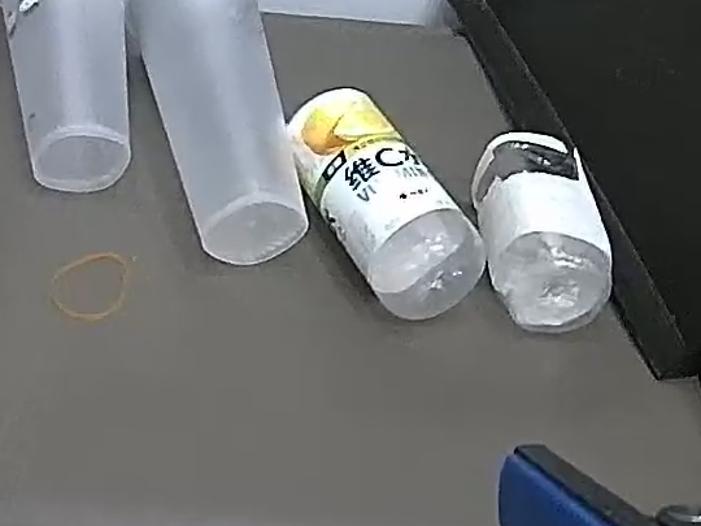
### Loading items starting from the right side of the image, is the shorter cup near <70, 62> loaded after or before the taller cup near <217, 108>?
after

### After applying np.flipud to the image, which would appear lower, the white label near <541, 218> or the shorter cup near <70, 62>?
the shorter cup

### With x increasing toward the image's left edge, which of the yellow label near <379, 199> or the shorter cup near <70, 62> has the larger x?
the shorter cup

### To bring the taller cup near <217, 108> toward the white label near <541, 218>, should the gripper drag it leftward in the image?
no

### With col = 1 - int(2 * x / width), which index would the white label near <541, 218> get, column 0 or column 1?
column 0

